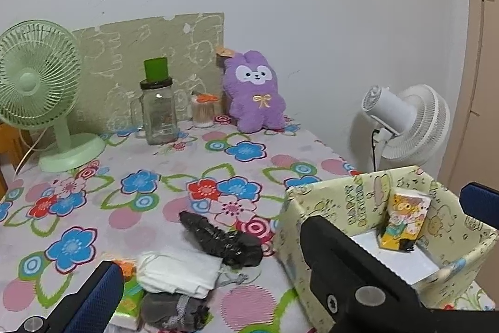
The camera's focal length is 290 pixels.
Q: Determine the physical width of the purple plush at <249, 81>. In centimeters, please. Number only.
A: 11.8
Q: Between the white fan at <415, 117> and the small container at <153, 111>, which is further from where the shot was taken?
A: white fan
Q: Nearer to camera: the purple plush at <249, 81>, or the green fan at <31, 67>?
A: green fan
